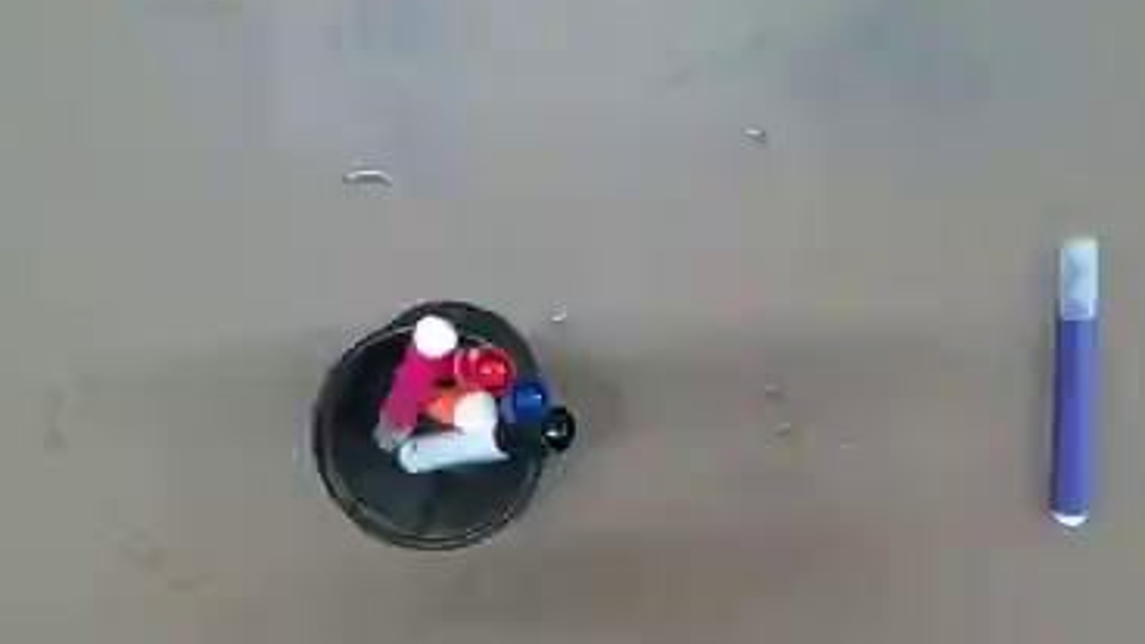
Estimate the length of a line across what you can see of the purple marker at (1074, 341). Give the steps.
Actual size ≈ 13.4 cm
Endpoints: (1074, 238), (1074, 527)
Size in the image = 527 − 238 = 289 px
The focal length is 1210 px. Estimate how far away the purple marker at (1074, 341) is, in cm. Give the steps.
Distance from the camera = focal length × actual size ÷ size in the image = 1210 × 13.4 ÷ 289 = 56.1 cm
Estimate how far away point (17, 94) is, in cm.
52.4
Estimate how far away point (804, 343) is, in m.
0.551
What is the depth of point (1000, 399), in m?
0.557
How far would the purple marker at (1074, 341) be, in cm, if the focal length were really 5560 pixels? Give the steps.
Distance from the camera = focal length × actual size ÷ size in the image = 5560 × 13.4 ÷ 289 = 257.8 cm
